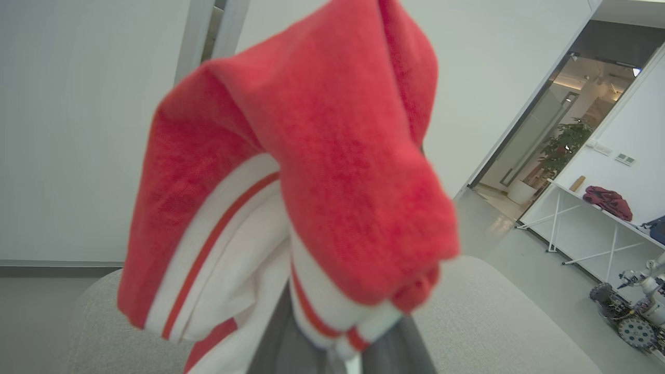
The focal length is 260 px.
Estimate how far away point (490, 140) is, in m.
0.98
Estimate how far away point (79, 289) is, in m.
0.56
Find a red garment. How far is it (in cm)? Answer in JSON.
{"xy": [603, 198], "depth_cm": 261.4}
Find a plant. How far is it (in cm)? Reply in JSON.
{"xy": [564, 144], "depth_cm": 347.1}
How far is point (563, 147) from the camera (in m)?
3.48
